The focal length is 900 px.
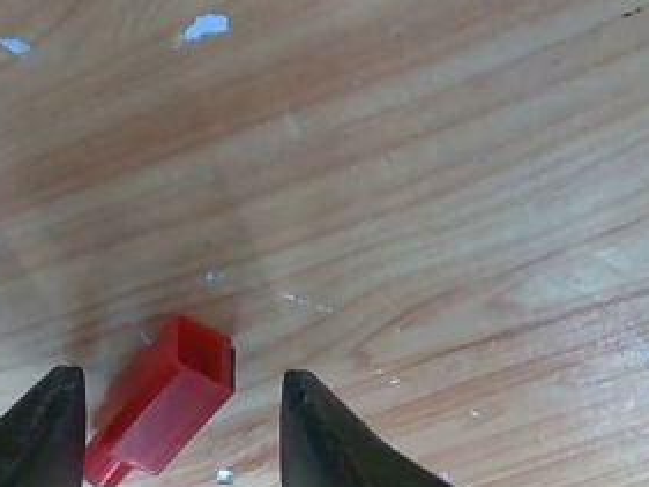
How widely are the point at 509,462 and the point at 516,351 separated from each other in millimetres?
27

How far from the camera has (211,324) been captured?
148 millimetres

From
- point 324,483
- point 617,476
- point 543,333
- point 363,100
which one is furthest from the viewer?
point 617,476

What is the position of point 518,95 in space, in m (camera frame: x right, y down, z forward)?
(0.027, -0.021, 0.132)

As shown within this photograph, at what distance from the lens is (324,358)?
0.154m

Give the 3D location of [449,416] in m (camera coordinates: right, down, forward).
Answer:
(0.022, 0.031, 0.165)

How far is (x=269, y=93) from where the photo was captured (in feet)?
0.417

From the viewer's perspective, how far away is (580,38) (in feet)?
0.423

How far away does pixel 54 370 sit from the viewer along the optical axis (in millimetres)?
140

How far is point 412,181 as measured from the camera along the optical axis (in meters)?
0.138

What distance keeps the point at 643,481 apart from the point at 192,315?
9.4 centimetres

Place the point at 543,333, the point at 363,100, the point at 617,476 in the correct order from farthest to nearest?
1. the point at 617,476
2. the point at 543,333
3. the point at 363,100

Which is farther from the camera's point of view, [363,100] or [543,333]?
[543,333]

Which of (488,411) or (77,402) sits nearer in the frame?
(77,402)

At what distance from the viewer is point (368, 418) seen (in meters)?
0.163

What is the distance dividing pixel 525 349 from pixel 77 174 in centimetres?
8.1

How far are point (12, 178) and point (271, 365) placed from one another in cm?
5.4

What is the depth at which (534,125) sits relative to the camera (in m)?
0.135

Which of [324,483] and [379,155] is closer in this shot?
[324,483]

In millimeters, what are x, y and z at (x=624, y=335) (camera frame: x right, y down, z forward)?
(50, 16, 159)

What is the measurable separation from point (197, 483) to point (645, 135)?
3.82 inches

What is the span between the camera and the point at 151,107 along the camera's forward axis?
12.6cm

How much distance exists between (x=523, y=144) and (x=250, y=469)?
7.7 centimetres
